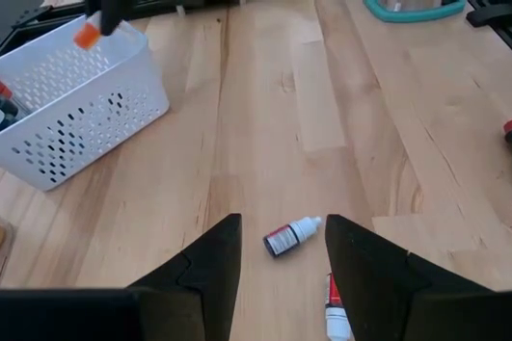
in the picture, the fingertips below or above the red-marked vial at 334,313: above
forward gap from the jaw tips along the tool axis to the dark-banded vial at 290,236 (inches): 4.5
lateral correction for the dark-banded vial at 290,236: right
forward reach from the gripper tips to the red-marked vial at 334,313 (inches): 2.5
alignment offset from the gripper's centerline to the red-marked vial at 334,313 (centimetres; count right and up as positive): (4.0, -9.8)
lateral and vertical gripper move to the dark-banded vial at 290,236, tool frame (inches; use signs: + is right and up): (0.6, -2.8)
